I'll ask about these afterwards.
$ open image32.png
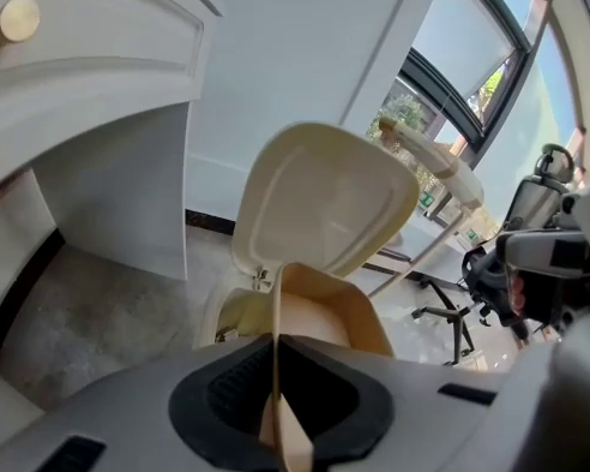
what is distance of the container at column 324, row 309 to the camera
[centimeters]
18.5
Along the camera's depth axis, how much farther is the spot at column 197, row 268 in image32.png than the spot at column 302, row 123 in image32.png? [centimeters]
54.7
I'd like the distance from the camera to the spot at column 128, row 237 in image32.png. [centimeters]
42.9
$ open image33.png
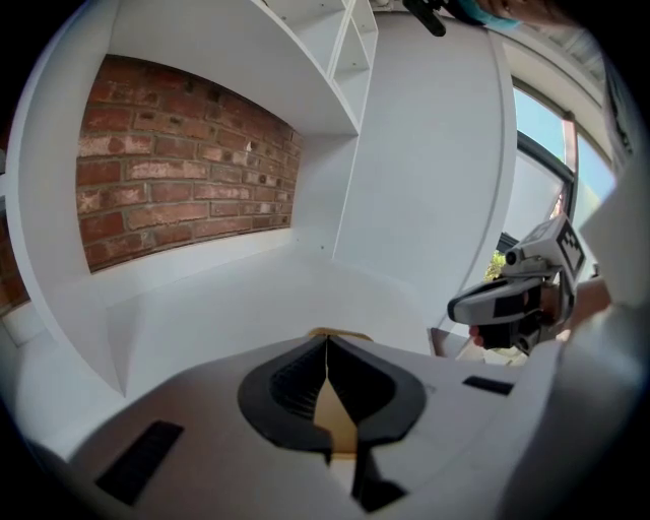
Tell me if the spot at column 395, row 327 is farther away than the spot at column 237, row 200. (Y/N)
N.
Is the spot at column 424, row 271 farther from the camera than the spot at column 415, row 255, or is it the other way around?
spot at column 424, row 271
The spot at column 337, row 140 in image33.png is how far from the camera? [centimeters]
51.5
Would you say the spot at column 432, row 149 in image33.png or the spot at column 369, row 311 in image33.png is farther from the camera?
spot at column 432, row 149 in image33.png
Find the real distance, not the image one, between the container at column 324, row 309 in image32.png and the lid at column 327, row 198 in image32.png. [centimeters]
11.6
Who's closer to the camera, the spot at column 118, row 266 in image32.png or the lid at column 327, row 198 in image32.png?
lid at column 327, row 198 in image32.png
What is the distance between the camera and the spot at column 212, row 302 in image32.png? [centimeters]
22.5
